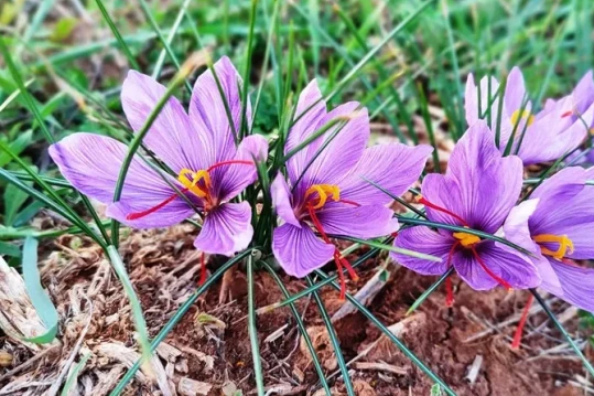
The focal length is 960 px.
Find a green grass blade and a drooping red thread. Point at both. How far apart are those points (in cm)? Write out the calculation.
Green grass blade: pixel (38, 292), depth ≈ 27.2 cm
Drooping red thread: pixel (336, 254), depth ≈ 27.5 cm
Offset in the image plane ≈ 8.5 cm
Depth offset = 27.5 − 27.2 = 0.3 cm
Total distance = √(offset in the image plane² + depth offset²) = √(8.5² + 0.3²) = 8.5 cm
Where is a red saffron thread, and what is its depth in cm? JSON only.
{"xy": [449, 278], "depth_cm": 29.6}
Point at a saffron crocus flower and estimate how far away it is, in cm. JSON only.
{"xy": [184, 159], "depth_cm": 27.6}
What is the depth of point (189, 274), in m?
0.308
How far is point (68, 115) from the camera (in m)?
0.368
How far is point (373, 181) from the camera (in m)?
0.279
